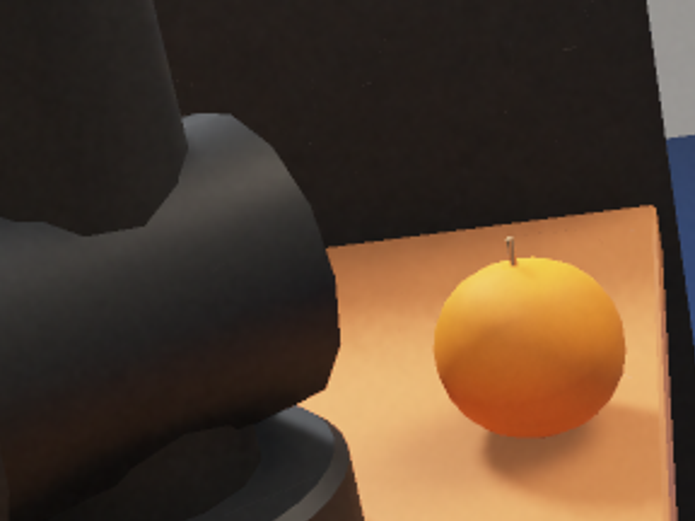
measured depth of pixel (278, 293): 36.4cm
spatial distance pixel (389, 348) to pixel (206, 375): 22.6cm
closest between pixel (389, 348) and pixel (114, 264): Pixel (114, 264)
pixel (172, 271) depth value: 34.7cm
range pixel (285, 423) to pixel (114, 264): 10.8cm
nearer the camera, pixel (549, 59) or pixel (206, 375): Pixel (206, 375)
